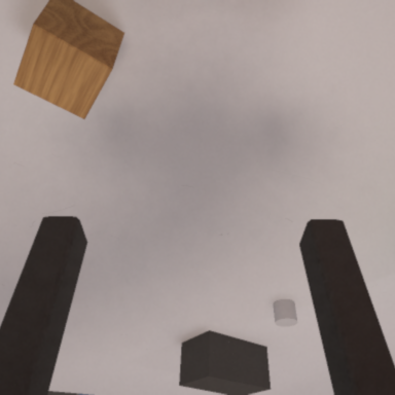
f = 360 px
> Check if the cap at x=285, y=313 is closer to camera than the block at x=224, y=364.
Yes.
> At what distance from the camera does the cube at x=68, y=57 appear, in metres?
About 0.119 metres.
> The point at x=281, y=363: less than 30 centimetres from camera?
No.
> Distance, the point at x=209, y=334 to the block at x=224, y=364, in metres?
About 0.034 metres.
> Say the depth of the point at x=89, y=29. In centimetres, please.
About 12.7 centimetres.
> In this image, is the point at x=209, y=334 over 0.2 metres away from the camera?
Yes.
